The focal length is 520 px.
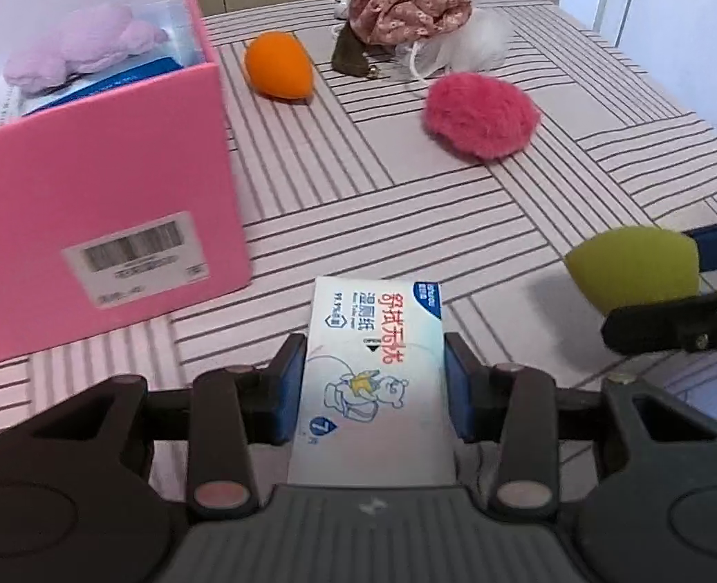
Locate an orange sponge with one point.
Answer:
[281,65]

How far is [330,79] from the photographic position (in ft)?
1.07

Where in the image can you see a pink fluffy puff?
(480, 117)

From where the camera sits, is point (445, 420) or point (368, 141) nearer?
point (445, 420)

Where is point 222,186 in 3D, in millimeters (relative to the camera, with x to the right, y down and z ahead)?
(-47, -36, 172)

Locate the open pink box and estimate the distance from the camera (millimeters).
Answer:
(19, 212), 141 millimeters

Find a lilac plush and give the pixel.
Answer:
(81,44)

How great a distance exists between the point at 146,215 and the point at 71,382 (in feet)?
0.28

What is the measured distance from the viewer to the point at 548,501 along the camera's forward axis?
6.0 centimetres

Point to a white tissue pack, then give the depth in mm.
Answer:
(375, 351), 147 mm

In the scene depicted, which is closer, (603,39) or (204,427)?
(204,427)

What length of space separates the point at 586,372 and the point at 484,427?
0.389 ft

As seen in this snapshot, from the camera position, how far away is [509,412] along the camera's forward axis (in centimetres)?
8.9

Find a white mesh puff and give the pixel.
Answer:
[478,40]

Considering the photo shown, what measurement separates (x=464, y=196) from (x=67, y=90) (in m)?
0.27

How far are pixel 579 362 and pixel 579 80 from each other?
0.25 m

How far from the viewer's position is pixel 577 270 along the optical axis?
181mm

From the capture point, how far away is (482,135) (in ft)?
0.86

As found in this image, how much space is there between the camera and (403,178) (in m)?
0.27

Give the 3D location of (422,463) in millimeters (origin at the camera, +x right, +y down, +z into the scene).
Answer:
(16, 44, 126)

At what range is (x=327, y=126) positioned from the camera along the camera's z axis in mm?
296

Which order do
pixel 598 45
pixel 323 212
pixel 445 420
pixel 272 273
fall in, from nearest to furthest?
pixel 445 420, pixel 272 273, pixel 323 212, pixel 598 45

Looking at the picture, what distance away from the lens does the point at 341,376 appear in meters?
0.14
